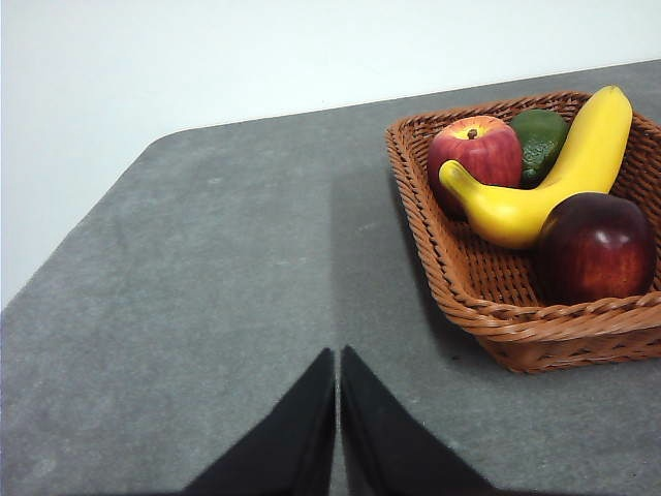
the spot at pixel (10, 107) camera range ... 67 cm
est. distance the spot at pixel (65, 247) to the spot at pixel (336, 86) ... 42 cm
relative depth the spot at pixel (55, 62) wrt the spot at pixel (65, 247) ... 20 cm
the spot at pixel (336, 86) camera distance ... 68 cm
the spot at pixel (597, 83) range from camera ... 62 cm
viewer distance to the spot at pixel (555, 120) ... 38 cm
